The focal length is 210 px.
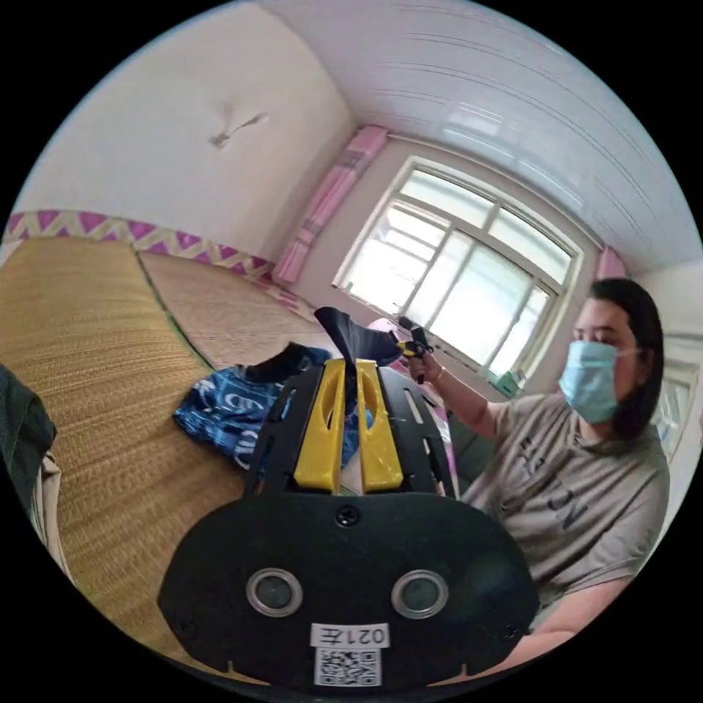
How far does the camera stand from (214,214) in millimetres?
1103

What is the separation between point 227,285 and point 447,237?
1808 millimetres

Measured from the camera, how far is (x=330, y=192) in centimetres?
154.8

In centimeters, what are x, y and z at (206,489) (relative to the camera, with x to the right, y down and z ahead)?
(-19.3, 17.1, 19.4)

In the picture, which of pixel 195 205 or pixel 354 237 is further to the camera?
pixel 354 237

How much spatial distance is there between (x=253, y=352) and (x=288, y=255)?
4.917 feet

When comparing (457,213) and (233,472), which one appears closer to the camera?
(233,472)

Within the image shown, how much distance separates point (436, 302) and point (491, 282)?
0.564 metres

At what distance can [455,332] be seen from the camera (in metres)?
1.726

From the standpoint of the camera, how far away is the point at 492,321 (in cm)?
162.3

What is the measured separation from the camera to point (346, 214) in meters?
1.688

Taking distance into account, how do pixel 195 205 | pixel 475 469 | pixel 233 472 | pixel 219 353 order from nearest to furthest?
pixel 233 472, pixel 219 353, pixel 195 205, pixel 475 469

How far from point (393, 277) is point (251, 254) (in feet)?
4.375

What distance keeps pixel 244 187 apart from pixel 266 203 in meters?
0.264

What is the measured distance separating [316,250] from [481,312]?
1644 millimetres

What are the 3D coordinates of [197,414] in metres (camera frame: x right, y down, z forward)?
(-0.263, 0.095, 0.279)

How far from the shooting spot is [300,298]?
1884mm

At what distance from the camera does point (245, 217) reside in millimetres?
1340

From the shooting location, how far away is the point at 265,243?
1677 mm

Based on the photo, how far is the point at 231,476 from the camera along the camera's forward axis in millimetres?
235

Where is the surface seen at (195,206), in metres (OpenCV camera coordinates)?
(-1.112, -1.056, 0.935)

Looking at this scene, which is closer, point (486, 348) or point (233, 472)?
point (233, 472)

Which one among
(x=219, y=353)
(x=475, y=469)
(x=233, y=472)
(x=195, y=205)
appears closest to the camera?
(x=233, y=472)
